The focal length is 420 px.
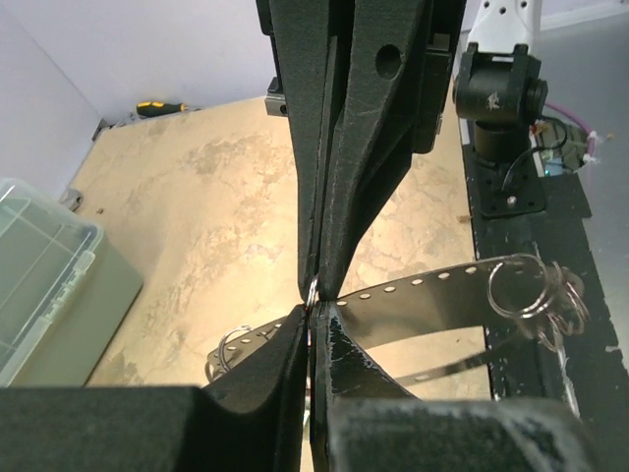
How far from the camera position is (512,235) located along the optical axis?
17.75 inches

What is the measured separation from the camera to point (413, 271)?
472 millimetres

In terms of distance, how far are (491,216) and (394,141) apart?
1.193 feet

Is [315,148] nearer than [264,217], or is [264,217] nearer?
[315,148]

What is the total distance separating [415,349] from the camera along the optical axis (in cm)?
42.0

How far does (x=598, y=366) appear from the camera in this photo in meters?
0.349

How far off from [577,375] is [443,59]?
13.00 inches

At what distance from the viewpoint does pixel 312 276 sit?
0.458ft

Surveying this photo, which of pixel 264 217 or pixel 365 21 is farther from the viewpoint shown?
pixel 264 217

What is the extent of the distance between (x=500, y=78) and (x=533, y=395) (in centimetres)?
29.7

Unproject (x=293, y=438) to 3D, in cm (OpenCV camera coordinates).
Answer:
(-0.4, 4.2, 8.8)

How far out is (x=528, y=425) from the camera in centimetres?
3.2

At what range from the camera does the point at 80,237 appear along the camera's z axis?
49.9cm

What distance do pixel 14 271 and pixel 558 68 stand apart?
71.5cm

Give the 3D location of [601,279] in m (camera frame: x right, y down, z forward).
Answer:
(0.278, 0.042, 0.389)

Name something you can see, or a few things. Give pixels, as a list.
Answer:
- thin perforated metal band [428,295]

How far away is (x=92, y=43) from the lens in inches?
31.98

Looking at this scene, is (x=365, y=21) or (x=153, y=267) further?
(x=153, y=267)
